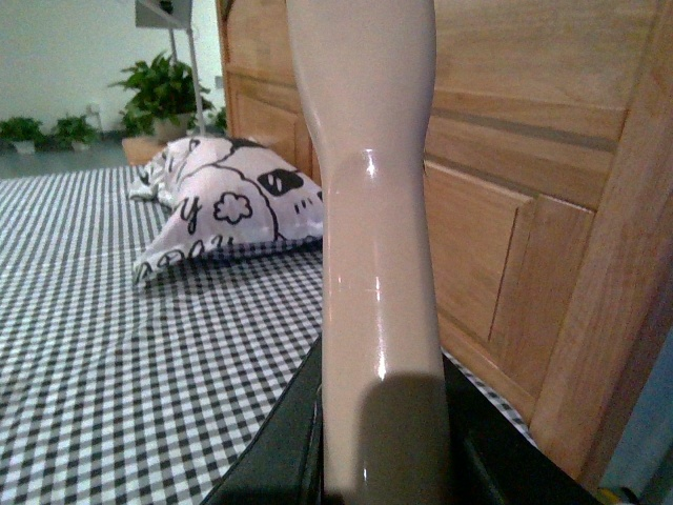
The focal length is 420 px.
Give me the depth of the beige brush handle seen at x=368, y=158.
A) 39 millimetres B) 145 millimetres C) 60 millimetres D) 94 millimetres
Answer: D
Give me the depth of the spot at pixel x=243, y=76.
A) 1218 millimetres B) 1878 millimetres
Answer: A
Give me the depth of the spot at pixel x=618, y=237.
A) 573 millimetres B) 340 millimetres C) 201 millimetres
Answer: B
